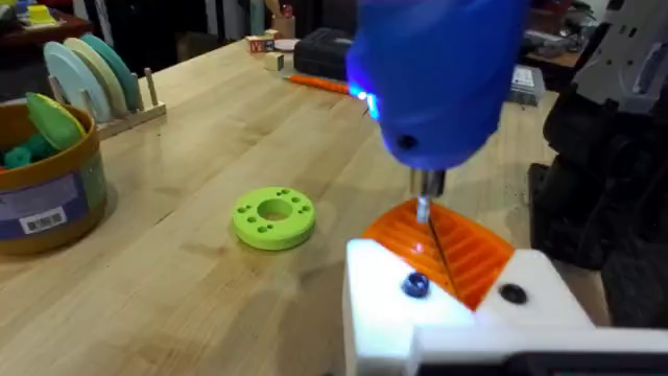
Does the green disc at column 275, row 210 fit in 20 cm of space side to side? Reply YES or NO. YES
